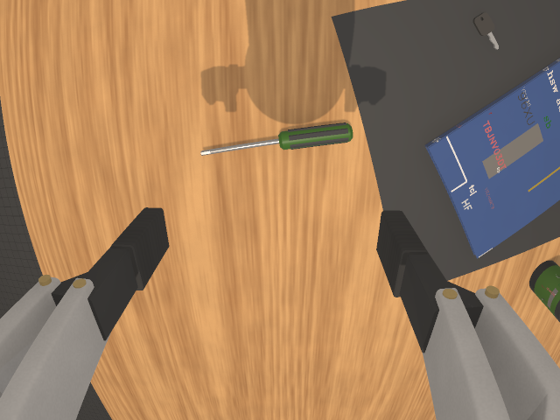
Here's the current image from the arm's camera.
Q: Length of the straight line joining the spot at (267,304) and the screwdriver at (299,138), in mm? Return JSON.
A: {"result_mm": 215}
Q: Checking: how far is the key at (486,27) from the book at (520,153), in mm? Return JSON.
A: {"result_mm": 148}
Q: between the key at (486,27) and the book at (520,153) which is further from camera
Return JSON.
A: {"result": "book"}
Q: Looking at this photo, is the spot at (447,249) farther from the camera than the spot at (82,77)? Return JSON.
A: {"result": true}
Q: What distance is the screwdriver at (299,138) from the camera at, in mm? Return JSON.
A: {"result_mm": 327}
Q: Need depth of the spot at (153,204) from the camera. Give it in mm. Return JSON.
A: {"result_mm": 376}
